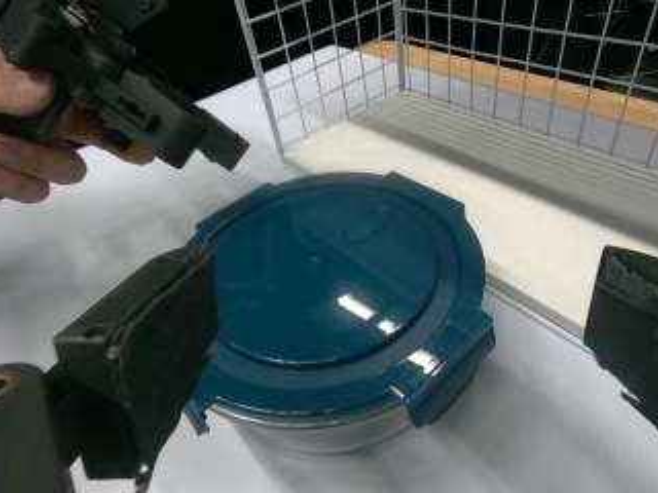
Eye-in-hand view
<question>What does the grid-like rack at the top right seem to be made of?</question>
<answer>It seems to be made of metal wire.</answer>
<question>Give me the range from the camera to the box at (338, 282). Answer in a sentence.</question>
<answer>From the lens, the box at (338, 282) is about 8 inches away.</answer>
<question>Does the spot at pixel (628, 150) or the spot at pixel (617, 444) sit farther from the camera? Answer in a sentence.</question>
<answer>Of the spot at pixel (628, 150) and the spot at pixel (617, 444), the more remote from the camera is the spot at pixel (628, 150).</answer>
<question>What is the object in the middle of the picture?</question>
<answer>It is a round food container with a clip-on lid.</answer>
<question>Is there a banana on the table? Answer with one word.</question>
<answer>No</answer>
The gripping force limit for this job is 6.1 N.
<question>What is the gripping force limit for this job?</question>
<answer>6.1 N</answer>
